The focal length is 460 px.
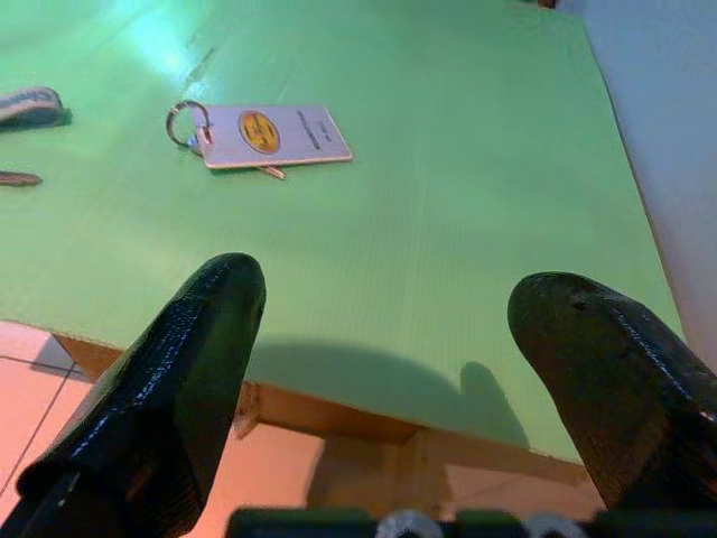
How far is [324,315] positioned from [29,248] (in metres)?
0.128

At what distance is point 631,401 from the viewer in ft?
0.221

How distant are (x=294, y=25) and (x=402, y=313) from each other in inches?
9.80

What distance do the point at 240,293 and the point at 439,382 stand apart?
12.4cm

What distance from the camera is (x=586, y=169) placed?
11.71 inches

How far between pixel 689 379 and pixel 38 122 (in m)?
0.286

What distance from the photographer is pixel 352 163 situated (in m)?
0.257

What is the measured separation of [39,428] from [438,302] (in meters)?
0.706

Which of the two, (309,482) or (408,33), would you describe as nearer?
(408,33)

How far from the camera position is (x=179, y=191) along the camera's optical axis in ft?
0.730

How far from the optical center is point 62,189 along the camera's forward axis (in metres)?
0.211

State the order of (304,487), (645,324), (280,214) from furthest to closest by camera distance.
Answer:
1. (304,487)
2. (280,214)
3. (645,324)

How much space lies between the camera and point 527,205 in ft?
0.870

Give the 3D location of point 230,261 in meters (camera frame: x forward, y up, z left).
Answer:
(0.094, 0.001, 0.027)

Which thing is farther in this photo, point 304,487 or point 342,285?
point 304,487

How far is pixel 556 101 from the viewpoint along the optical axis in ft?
1.119

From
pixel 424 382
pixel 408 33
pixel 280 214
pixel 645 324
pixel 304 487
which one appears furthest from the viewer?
pixel 304 487

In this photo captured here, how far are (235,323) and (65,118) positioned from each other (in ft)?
0.729

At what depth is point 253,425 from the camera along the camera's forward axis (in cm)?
71.3

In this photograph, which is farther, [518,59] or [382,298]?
[518,59]

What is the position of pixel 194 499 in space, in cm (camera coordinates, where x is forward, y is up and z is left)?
(6.9, -3.6, 2.5)

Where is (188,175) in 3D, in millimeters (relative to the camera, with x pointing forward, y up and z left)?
(230, 45, 87)

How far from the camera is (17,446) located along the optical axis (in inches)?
25.19
